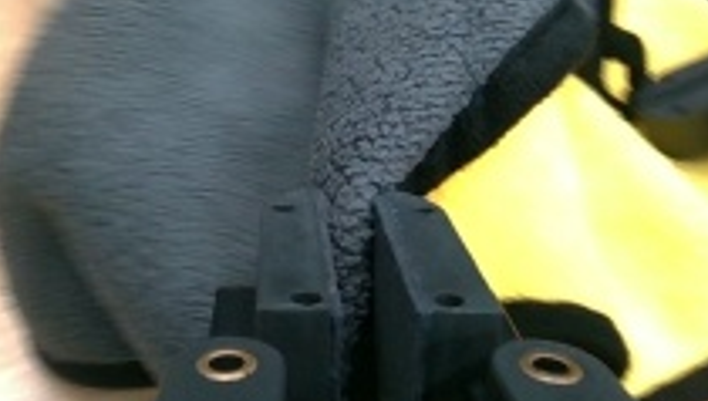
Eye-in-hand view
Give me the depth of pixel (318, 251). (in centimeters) 8.8 centimeters
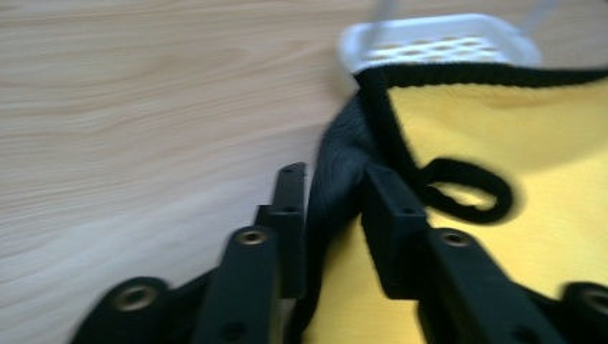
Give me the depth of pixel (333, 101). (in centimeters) 20.1 centimeters
